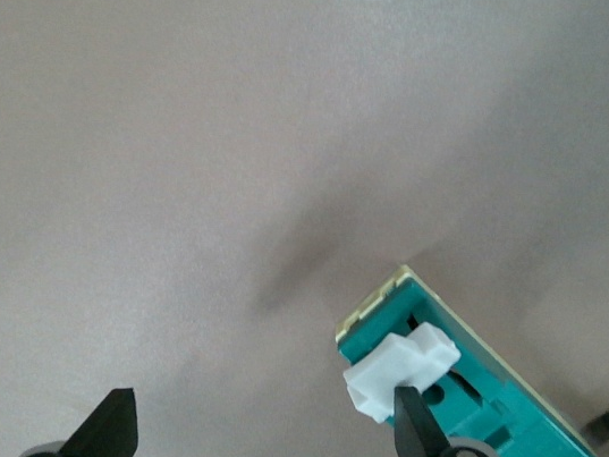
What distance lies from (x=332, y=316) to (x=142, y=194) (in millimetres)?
106

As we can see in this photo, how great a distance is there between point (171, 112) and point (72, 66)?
0.052 m

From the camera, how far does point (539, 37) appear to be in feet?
0.574

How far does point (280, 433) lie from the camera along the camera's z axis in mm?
217

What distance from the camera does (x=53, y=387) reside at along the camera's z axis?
0.748 feet

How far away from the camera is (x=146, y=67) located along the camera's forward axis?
0.193 metres

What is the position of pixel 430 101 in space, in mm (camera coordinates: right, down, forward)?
(52, -53, 183)

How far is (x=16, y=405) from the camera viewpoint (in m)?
0.233

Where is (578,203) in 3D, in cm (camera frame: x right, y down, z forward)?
(11.4, -1.0, 18.4)

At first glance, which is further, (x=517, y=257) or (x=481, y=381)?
(x=517, y=257)

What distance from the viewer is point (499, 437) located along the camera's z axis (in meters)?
0.170

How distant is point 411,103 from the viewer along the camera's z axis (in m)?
0.184

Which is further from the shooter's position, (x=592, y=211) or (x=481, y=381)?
(x=592, y=211)

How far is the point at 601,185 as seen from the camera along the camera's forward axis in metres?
0.182

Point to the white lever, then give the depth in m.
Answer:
(399, 372), 0.153 m

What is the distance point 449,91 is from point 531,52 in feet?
0.111

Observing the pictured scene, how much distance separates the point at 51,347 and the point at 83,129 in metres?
0.114
